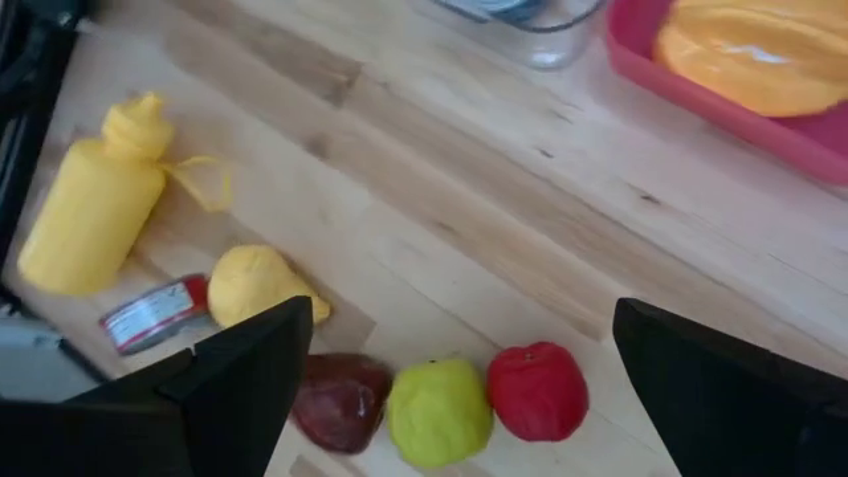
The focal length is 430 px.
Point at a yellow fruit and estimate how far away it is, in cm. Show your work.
Position in the image: (255, 281)
Edges: (208, 287), (307, 283)
Apparent size = √((307 − 208)² + (287 − 283)²) = 99 px
True size ≈ 7.3 cm
Distance = focal length × true size / apparent size = 430 × 7.3 / 99 = 31.7 cm
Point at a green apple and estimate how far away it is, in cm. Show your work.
Position in the image: (437, 410)
Edges: (389, 427), (487, 399)
Apparent size = √((487 − 389)² + (427 − 399)²) = 102 px
True size ≈ 6.8 cm
Distance = focal length × true size / apparent size = 430 × 6.8 / 102 = 28.7 cm
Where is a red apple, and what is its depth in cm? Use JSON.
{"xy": [538, 390], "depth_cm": 26.3}
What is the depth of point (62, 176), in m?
0.347
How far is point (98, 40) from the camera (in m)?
0.410
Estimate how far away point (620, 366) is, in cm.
30.3
